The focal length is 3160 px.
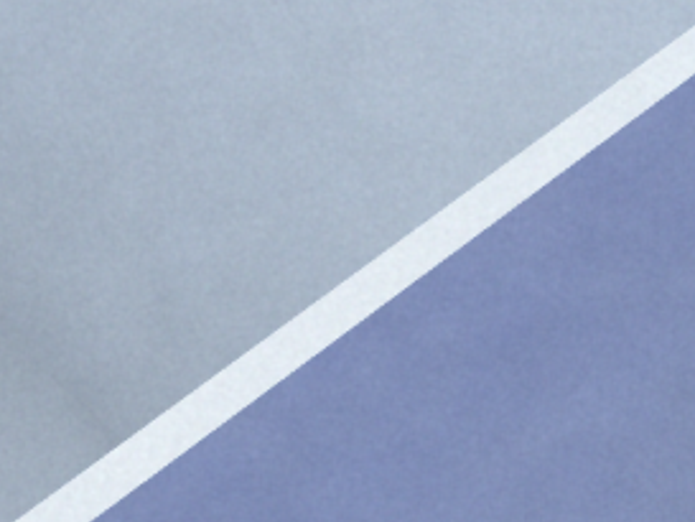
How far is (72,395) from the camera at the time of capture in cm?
55.7

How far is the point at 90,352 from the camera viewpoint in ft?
1.77

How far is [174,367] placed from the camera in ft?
1.70

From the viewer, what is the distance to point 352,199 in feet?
1.45
